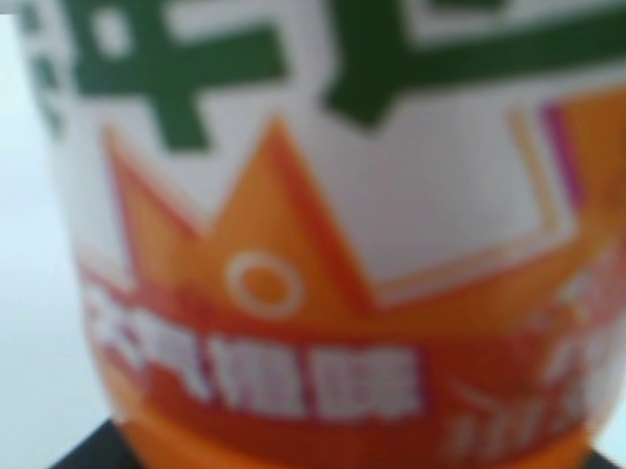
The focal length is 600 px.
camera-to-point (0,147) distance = 29.6 cm
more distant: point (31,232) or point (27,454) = point (31,232)
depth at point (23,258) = 22.6 cm
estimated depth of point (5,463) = 15.8 cm
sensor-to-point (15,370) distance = 18.3 cm
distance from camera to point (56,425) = 16.7 cm
